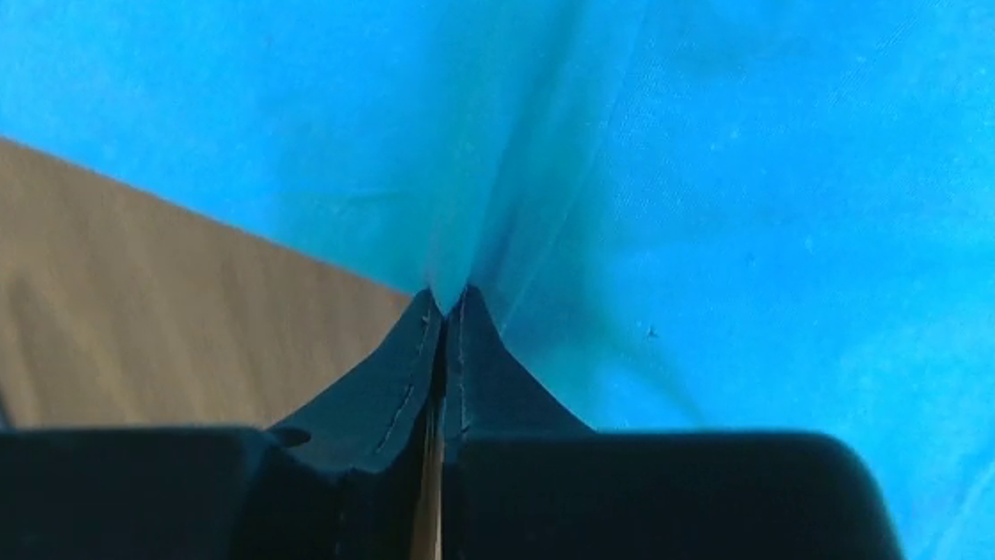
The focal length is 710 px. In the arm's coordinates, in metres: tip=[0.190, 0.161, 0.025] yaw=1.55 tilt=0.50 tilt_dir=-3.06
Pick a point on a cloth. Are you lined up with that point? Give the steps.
Cloth: at (661, 63)
Going straight down, the gripper lands at: (451, 294)
Error right in the image ≈ 0.040 m
Error up in the image ≈ 0.051 m
Image right, in the arm's axes = (cos(yaw), sin(yaw)) = (cos(1.55), sin(1.55)) = (0.021, 1.000)
Image up, in the arm's axes = (-sin(yaw), cos(yaw)) = (-1.000, 0.021)
Move = error right × image right + error up × image up = 0.040 × (0.021, 1.000) + 0.051 × (-1.000, 0.021) = (-0.050, 0.041) m
Goal = tip + move = (0.190, 0.161) + (-0.050, 0.041) = (0.140, 0.202) m
Distance to move = √((-0.050)² + 0.041²) = 0.065 m
Lined up (within 0.02 m)? 0.065 ≥ 0.02, so no
